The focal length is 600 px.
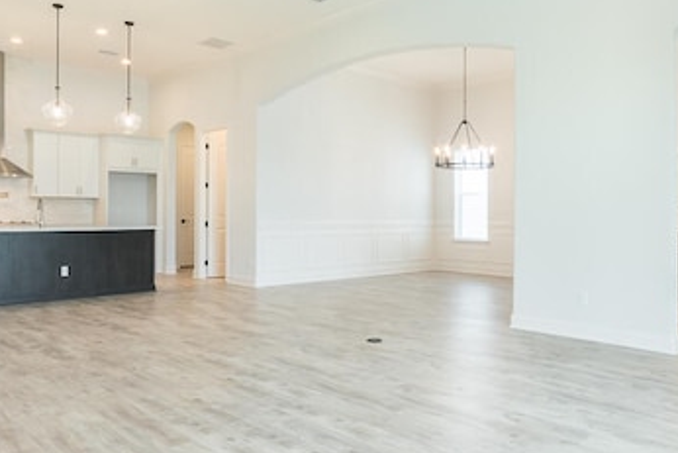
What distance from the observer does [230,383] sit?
398cm

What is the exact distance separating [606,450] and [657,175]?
280 centimetres

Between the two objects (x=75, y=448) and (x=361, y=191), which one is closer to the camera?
(x=75, y=448)

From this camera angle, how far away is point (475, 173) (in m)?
11.6

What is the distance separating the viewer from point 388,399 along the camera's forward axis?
11.9ft

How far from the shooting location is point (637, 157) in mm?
4874

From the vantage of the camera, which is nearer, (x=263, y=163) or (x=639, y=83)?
(x=639, y=83)

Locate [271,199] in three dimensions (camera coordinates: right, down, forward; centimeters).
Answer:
(-103, -42, 934)

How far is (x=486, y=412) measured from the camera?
332 centimetres

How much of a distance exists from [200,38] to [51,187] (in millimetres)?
3644

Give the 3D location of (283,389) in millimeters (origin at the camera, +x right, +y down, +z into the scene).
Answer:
(-353, 1047, 3848)

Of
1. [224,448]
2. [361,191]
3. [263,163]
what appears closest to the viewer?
[224,448]

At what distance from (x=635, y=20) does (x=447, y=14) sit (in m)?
2.03

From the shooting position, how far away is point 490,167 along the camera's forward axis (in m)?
10.8

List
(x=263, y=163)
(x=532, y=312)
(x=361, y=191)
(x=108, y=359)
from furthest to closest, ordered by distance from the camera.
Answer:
(x=361, y=191)
(x=263, y=163)
(x=532, y=312)
(x=108, y=359)

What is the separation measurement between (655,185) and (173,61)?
312 inches

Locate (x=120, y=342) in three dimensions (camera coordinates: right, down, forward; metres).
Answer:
(-1.88, 1.00, 5.27)

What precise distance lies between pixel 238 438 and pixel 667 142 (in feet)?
13.1

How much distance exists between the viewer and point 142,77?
1132 centimetres

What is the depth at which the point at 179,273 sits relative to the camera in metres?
11.4

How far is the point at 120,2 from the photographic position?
7295 millimetres

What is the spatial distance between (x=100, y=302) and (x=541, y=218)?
5.44 m

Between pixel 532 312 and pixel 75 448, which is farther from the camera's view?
pixel 532 312
